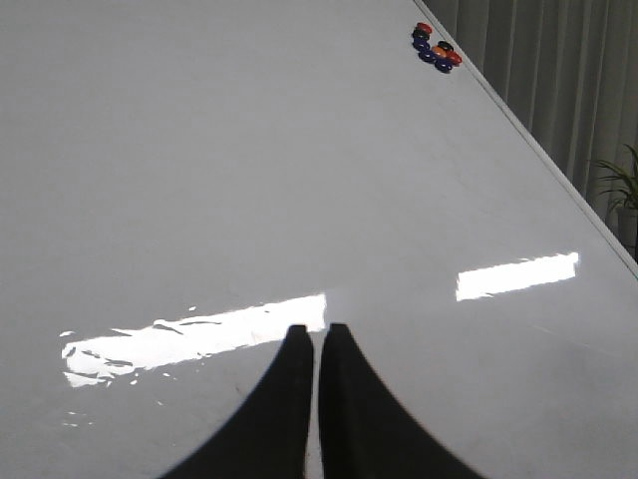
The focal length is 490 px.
Tell me if point [99, 289] is farther away than point [525, 338].
No

distance from point [499, 407] to point [99, 289]? [mm]
About 313 mm

Point [499, 407] is how far from the camera? [mm]
About 393 mm

Say which is more distant from the camera: point [389, 139] or point [24, 260].
Point [389, 139]

Camera distance of point [471, 135]? [mm]
About 657 mm

